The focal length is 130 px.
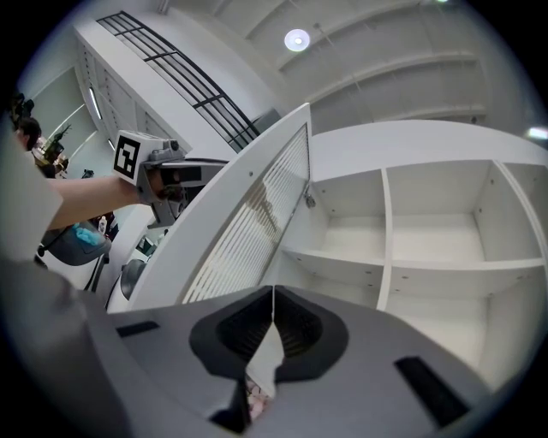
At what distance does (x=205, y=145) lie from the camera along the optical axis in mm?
1465

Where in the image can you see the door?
[244,221]

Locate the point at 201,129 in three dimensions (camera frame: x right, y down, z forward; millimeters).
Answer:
(-1003, -1237, 1412)

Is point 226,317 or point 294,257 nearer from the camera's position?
point 226,317

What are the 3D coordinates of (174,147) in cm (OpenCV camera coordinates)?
(-16.4, -11.8, 16.2)

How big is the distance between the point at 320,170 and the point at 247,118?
80.64 inches

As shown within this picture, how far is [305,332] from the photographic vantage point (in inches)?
2.50

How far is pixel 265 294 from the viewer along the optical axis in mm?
90

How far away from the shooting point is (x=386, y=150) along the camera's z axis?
672 mm

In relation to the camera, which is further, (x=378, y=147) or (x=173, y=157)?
(x=378, y=147)

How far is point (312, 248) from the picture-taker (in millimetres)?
514

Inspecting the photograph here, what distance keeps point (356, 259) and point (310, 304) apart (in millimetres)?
213

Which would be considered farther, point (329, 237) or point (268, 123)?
point (268, 123)

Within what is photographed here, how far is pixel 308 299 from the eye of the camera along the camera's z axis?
0.075m

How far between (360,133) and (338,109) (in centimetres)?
272.7

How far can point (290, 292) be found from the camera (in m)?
0.087

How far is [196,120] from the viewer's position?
1348 millimetres

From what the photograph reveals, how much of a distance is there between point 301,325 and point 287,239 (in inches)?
12.99
